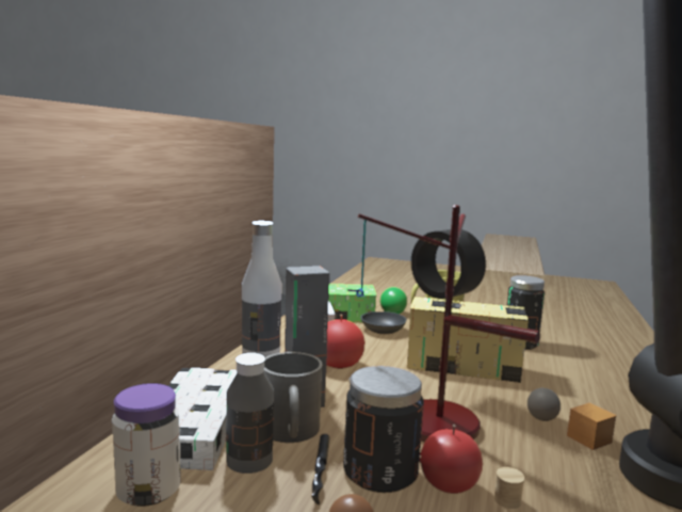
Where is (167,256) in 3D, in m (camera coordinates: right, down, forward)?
(-0.416, 0.001, 1.307)

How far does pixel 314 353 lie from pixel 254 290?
0.484ft

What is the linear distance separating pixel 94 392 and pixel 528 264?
130.8cm

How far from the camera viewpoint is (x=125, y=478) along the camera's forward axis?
0.513 meters

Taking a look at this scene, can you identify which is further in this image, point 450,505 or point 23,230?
point 23,230

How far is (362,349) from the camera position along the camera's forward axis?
2.797ft

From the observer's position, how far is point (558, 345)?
101.7cm

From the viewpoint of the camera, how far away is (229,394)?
1.887 feet

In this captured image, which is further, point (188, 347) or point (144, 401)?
point (188, 347)

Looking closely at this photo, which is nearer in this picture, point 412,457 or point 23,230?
point 412,457

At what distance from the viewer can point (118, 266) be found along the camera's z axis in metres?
1.145

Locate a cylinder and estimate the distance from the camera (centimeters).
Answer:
[508, 488], 53.8 centimeters

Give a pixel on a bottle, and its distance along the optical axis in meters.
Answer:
(261, 297), 0.800 meters

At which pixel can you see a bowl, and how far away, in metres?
[383,320], 1.086 metres

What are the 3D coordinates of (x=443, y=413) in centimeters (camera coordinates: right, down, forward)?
(13.3, 20.3, 70.4)

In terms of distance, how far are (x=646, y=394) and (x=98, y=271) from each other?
0.964 meters

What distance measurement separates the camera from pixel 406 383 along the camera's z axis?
563 mm

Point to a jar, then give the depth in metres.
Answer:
(383, 429), 0.538 metres

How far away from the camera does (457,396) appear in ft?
2.581

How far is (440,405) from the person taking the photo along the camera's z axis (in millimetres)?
689

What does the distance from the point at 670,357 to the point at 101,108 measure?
3.349ft
